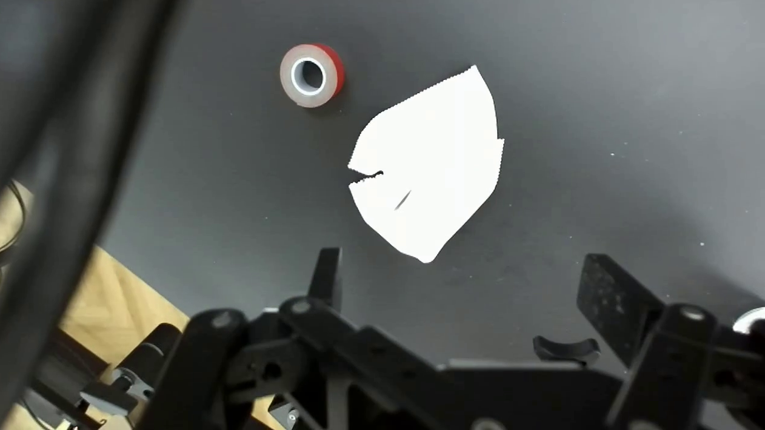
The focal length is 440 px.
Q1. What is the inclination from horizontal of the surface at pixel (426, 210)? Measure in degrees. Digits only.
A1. 0

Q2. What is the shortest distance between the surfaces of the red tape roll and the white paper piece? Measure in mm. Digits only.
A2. 40

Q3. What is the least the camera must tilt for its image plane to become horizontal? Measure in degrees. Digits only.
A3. 27

